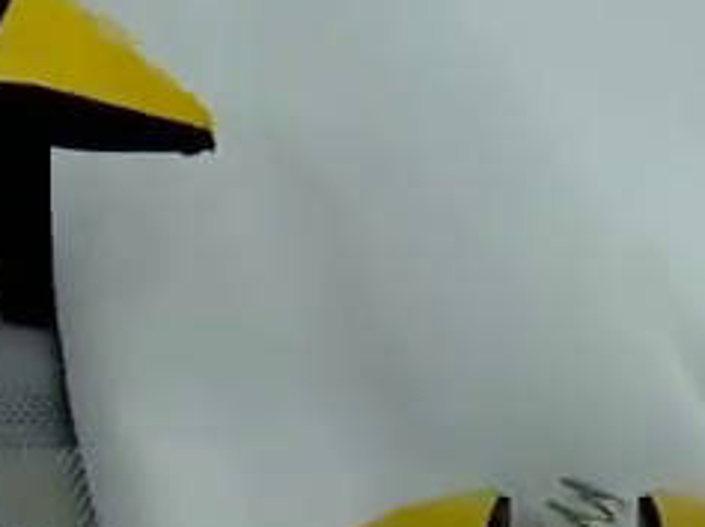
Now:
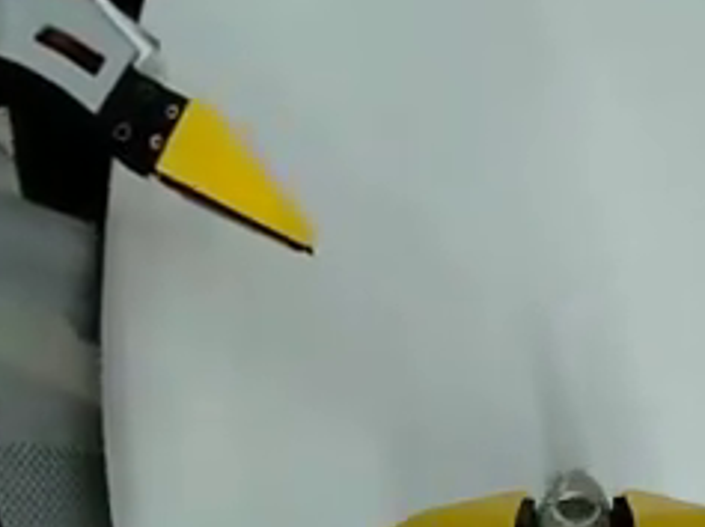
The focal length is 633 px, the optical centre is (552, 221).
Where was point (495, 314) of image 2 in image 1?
[571, 240]
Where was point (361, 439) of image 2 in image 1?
[441, 473]
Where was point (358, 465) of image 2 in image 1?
hidden
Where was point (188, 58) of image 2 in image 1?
hidden
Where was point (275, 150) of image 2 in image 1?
[230, 149]
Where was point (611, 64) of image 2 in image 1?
out of view
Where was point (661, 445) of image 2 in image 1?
out of view
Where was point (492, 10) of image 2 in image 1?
out of view
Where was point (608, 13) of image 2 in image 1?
out of view
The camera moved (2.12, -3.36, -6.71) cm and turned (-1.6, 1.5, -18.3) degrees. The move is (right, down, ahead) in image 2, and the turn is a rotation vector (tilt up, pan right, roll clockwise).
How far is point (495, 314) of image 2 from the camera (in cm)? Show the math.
In image 1: (571, 240)
Lens distortion: small
Without the rotation = (571, 240) rotated by (1.6, -1.5, 18.3) degrees = (551, 225)
Disparity in y = 225 - 314 = -89 px
Pixels from centre = 225 - 221 = 4 px
Depth = (focal length * move down - pixels from centre * move ahead) / disparity = (633 * (-3.36) - 4 * (-6.71)) / (-89) = (-2126.88 - (-26.84)) / (-89) = -2100.04 / (-89) = 23.6 cm
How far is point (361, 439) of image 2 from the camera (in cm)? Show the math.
In image 1: (441, 473)
Lens distortion: too large to triangulate
Estimated depth ~ 21.6 cm
